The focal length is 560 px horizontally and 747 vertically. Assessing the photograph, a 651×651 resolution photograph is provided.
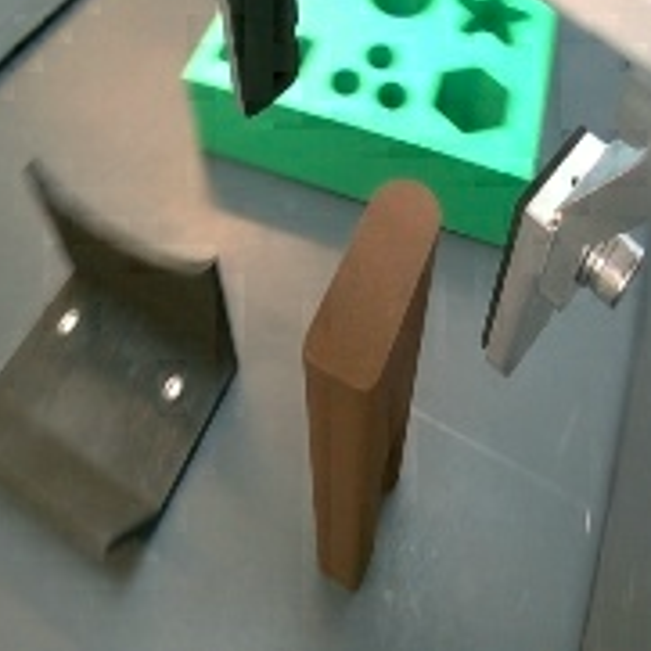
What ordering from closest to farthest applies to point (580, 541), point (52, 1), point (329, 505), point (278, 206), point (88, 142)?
1. point (329, 505)
2. point (580, 541)
3. point (278, 206)
4. point (88, 142)
5. point (52, 1)

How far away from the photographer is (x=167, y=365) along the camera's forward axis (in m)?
0.327

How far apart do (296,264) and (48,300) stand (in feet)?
0.512

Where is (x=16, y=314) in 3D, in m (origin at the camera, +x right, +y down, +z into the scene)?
(-0.191, -0.005, 0.353)

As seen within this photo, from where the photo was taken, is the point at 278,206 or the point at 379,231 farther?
the point at 278,206

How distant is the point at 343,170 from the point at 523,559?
0.688ft

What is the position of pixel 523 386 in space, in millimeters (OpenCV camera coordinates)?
(115, 27, 323)

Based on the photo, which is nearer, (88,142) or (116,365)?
(116,365)

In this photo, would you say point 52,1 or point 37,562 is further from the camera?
point 52,1

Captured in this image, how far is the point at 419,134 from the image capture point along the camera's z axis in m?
0.342

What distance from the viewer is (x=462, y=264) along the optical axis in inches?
14.23

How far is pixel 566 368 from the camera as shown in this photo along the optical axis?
327mm

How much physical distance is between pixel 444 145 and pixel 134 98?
0.248 m

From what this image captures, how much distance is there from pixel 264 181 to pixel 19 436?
0.637 feet

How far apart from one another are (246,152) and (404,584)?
0.791 ft

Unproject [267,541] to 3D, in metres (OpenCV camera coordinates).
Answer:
(-0.029, 0.082, 0.289)

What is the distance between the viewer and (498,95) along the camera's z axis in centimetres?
36.9

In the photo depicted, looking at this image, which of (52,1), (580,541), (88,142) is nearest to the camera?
(580,541)

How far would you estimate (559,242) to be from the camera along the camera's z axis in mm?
109

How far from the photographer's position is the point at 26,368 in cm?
32.8

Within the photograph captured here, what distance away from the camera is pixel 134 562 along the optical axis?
0.940 feet

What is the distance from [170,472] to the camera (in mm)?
299

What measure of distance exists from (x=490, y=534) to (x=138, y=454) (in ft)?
0.614
